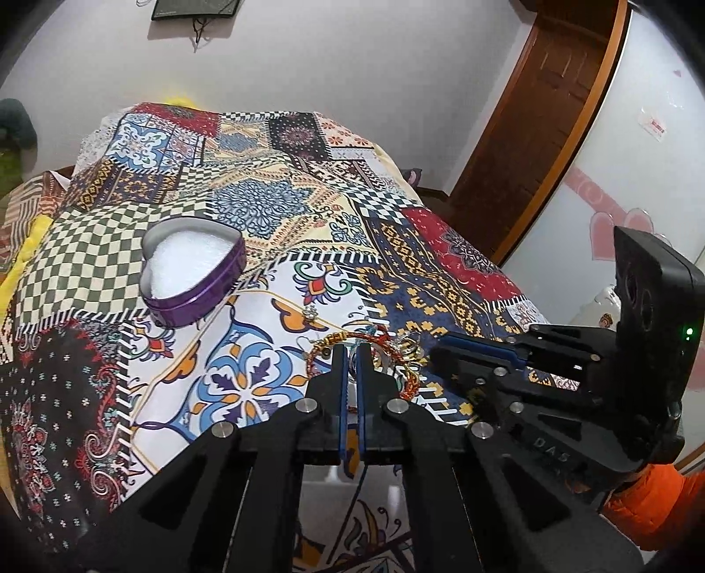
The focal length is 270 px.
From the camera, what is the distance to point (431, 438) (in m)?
0.063

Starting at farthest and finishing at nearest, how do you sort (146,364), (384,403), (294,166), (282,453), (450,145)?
(450,145) > (294,166) > (146,364) > (384,403) > (282,453)

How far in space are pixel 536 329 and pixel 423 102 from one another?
1820 millimetres

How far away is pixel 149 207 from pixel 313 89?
1.287m

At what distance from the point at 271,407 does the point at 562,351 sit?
0.179m

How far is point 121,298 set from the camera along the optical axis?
17.7 cm

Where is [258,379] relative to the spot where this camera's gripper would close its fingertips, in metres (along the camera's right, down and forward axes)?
(-0.054, 0.020, 0.011)

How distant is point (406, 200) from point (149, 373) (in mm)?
420

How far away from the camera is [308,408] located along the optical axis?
7.8 centimetres

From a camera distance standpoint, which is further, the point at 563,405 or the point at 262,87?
the point at 262,87

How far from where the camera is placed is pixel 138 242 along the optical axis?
0.699 feet

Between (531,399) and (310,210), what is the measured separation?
10.45 inches

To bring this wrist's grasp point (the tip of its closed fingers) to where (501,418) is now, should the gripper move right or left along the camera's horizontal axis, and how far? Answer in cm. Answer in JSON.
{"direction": "right", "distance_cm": 7.1}

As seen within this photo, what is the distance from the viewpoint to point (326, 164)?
0.605 metres

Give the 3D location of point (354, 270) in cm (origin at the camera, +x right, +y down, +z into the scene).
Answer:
(0.0, -1.1, 22.9)

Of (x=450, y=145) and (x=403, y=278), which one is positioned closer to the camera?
(x=403, y=278)

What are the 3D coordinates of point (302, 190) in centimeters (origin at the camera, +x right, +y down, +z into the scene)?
(-6.5, -11.9, 32.8)

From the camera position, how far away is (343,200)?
1.038ft

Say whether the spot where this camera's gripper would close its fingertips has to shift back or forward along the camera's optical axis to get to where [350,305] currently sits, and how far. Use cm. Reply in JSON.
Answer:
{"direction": "forward", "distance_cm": 6.9}

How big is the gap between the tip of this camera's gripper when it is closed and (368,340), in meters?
0.045

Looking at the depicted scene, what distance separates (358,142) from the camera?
2.202 ft

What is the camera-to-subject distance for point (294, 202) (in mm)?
310

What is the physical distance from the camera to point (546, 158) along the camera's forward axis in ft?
4.198

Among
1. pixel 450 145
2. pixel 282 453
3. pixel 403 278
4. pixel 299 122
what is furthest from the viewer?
pixel 450 145

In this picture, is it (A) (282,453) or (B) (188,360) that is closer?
(A) (282,453)

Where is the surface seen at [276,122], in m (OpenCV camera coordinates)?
(-0.221, -0.465, 0.657)

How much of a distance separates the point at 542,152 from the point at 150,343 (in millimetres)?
2022
